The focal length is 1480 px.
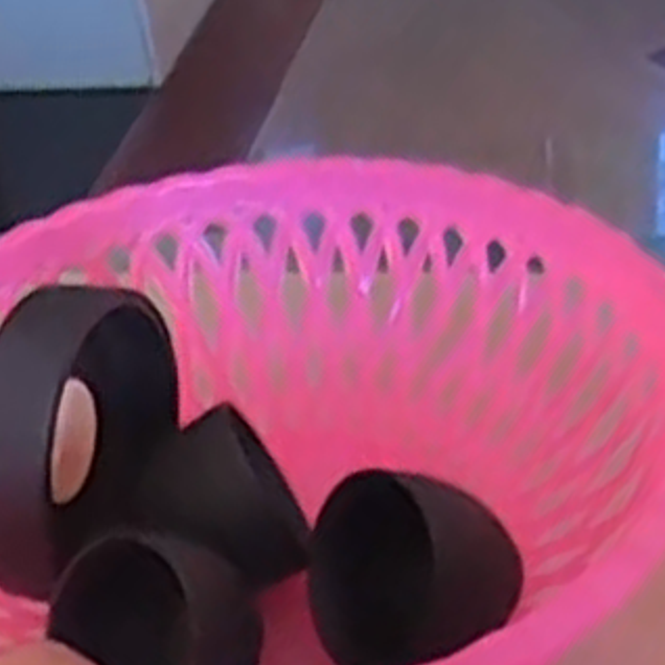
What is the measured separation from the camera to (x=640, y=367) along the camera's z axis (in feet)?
1.472

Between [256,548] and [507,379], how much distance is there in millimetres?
115

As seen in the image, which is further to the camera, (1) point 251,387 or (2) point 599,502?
(1) point 251,387

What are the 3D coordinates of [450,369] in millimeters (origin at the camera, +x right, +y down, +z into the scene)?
(42, 13, 525)

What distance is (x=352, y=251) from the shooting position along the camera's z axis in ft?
1.789

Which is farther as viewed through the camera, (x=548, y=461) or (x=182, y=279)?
(x=182, y=279)

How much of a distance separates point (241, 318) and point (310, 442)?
5.4cm

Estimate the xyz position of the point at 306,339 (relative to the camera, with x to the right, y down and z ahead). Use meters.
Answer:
(-0.010, 0.003, 0.546)

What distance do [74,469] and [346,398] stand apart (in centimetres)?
11.1

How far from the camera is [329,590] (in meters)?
0.435

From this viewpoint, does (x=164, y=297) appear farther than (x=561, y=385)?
Yes

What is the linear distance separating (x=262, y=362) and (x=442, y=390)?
68 mm

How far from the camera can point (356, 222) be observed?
1.777 ft

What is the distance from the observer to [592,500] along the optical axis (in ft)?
1.480

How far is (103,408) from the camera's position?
1.567ft

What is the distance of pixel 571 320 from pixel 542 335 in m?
0.014

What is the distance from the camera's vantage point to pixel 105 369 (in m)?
0.481

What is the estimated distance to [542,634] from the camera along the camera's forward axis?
0.340 metres

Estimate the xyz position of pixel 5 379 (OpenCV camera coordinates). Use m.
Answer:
(-0.094, 0.014, 0.428)

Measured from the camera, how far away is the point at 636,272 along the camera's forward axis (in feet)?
1.518

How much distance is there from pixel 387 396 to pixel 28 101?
2.198m
